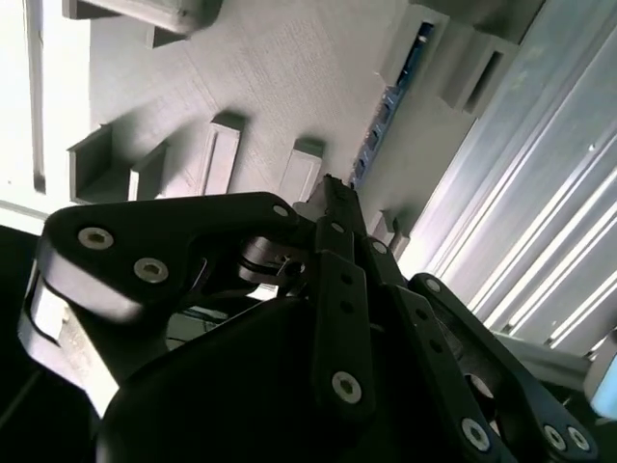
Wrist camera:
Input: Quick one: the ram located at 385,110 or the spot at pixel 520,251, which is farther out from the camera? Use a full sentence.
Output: Of the two, the spot at pixel 520,251 and the ram located at 385,110, the farther is the spot at pixel 520,251.
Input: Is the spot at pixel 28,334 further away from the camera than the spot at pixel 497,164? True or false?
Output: false
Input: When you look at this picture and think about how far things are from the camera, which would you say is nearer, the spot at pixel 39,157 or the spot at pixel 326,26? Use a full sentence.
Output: Between the spot at pixel 326,26 and the spot at pixel 39,157, the nearer to the camera turns out to be the spot at pixel 326,26.
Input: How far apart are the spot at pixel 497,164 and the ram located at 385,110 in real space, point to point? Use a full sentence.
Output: Taking depth into account, the spot at pixel 497,164 and the ram located at 385,110 are 86 mm apart.
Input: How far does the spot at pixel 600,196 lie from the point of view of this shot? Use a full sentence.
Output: The estimated depth of the spot at pixel 600,196 from the camera is 236 mm.
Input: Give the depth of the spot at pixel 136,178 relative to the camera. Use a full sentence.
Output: Relative to the camera, the spot at pixel 136,178 sits at a depth of 194 mm.
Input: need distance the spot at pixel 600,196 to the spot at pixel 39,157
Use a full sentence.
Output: The spot at pixel 39,157 lies at a distance from the spot at pixel 600,196 of about 356 mm.
